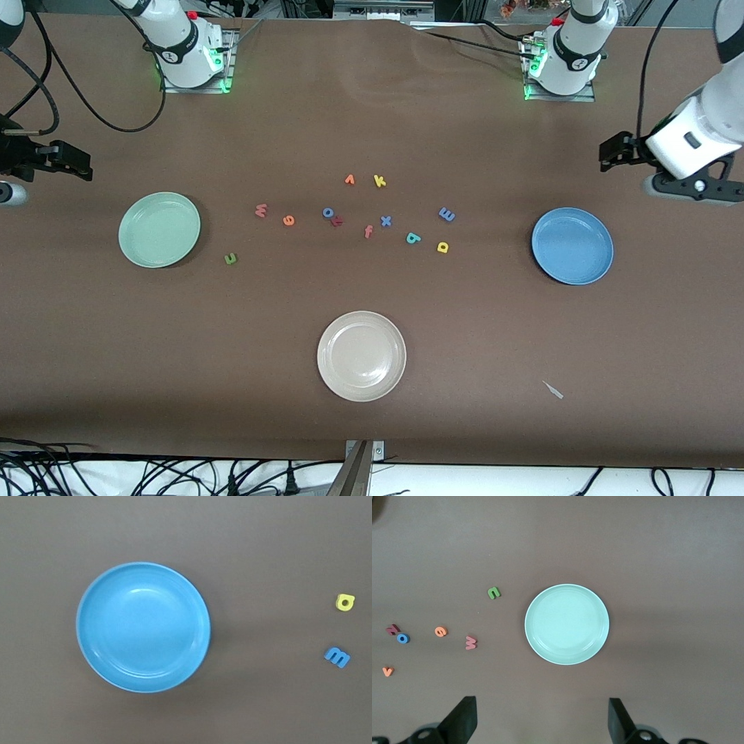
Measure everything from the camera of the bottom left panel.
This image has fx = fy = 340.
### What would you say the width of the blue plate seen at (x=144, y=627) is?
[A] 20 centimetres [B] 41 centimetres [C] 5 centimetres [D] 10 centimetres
A

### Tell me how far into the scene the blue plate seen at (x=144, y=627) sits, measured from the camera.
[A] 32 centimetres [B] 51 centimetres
B

